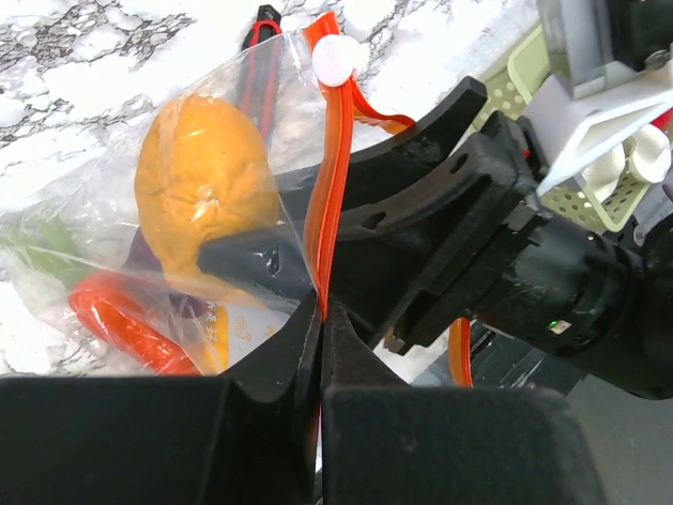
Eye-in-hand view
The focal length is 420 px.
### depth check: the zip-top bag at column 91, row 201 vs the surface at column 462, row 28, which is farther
The surface at column 462, row 28 is deeper.

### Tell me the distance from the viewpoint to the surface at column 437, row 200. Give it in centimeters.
Approximately 13.5cm.

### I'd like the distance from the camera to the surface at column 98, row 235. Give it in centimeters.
29.0cm.

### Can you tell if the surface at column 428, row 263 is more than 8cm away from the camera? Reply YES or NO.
YES

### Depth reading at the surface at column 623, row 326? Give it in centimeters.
Estimated at 15.9cm.

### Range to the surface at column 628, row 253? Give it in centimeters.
Its depth is about 17.0cm.

